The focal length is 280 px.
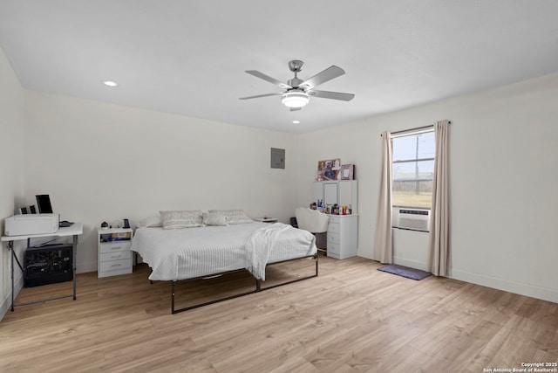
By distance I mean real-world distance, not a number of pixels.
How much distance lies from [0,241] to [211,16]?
3.05m

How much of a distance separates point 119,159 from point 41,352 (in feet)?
10.3

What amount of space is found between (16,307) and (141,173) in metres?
2.45

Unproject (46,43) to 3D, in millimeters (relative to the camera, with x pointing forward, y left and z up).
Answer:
(2668, 2248, 1383)

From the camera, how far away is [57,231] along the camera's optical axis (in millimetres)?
3105

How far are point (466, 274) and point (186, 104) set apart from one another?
4994 millimetres

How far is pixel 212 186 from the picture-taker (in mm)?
5613

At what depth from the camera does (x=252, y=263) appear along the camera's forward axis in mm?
3424

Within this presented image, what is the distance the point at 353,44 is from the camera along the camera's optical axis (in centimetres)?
266

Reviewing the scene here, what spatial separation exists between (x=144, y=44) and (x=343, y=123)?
13.4 ft

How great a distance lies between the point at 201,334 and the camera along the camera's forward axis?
2510 mm

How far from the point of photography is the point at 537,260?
3365mm

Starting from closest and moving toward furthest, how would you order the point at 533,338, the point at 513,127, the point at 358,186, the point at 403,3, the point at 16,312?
1. the point at 403,3
2. the point at 533,338
3. the point at 16,312
4. the point at 513,127
5. the point at 358,186

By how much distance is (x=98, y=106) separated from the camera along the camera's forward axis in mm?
4461

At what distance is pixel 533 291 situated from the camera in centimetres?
338

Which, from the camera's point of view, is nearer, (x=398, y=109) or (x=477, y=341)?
(x=477, y=341)

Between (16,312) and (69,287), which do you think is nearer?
(16,312)

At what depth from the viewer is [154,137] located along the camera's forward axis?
4957 mm

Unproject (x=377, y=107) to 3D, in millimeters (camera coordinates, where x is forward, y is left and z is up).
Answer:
(4641, -1665, 1320)

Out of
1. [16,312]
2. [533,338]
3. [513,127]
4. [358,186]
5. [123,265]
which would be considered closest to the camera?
[533,338]

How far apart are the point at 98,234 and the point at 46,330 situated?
1.77 m

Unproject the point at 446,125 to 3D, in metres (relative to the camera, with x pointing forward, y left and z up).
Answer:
(4.15, -2.53, 0.92)
